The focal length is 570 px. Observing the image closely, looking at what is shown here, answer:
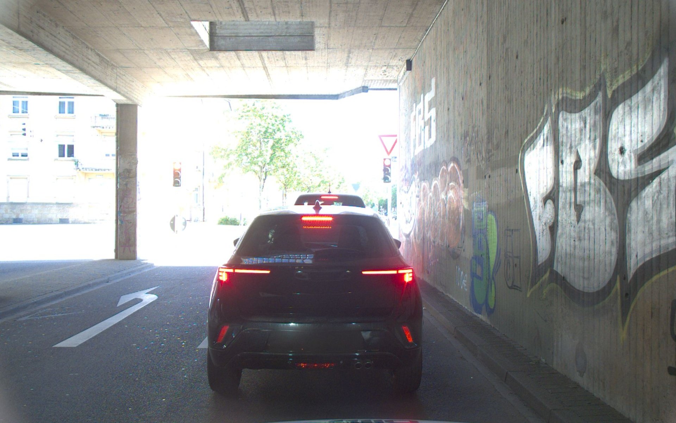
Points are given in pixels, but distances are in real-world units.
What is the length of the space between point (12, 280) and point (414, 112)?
9.11 meters

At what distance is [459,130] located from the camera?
9.08 m

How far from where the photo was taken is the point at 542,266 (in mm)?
5671

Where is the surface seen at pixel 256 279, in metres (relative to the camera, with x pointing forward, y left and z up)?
(4.29, 0.66, -0.51)

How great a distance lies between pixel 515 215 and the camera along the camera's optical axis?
6.45 meters

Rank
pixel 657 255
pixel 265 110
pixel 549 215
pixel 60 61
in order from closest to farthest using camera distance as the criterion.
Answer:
1. pixel 657 255
2. pixel 549 215
3. pixel 60 61
4. pixel 265 110

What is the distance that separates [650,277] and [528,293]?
2.28 m

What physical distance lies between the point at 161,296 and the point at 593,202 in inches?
292

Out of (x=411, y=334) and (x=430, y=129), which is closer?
(x=411, y=334)

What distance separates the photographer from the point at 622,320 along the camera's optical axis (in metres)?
4.21

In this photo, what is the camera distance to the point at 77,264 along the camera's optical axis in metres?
14.8

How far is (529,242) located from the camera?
606 cm

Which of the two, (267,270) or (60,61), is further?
(60,61)

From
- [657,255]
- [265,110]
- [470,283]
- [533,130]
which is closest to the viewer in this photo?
[657,255]

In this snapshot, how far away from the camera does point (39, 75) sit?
48.2 feet

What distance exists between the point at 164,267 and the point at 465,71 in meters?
9.39

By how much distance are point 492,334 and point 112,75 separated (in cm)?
1075

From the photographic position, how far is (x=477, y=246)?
8.04 metres

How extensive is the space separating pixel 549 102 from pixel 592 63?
85 cm

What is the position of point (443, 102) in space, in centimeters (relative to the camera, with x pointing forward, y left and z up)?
(1029, -180, 182)

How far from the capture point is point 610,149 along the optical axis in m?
4.36

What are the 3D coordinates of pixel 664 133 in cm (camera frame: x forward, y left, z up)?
(371, -210, 46)

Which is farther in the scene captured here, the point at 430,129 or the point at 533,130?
the point at 430,129
